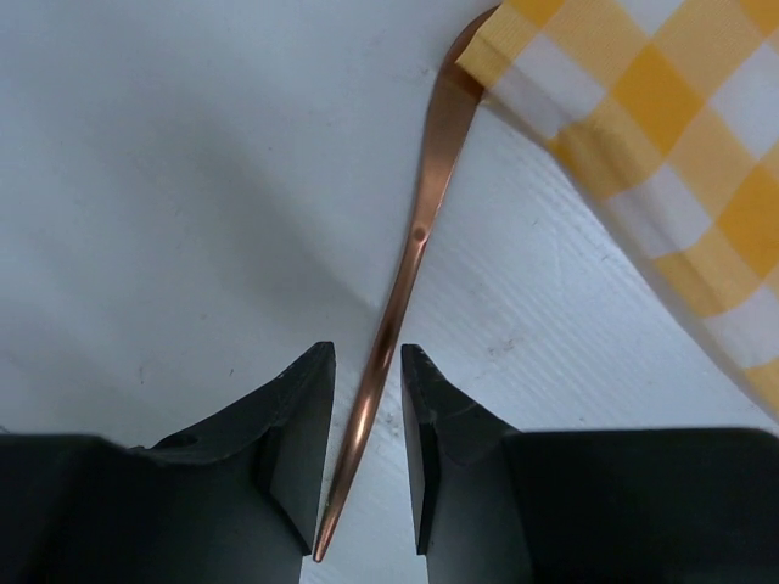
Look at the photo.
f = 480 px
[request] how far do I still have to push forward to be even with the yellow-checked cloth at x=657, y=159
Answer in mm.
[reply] 34mm
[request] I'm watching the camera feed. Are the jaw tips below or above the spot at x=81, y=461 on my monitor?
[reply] above
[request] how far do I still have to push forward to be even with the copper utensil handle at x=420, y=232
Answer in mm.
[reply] 36mm
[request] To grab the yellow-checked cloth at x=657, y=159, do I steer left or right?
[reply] right
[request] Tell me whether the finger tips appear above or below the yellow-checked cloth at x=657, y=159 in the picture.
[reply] below
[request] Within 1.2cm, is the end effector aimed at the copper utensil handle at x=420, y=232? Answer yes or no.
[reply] no
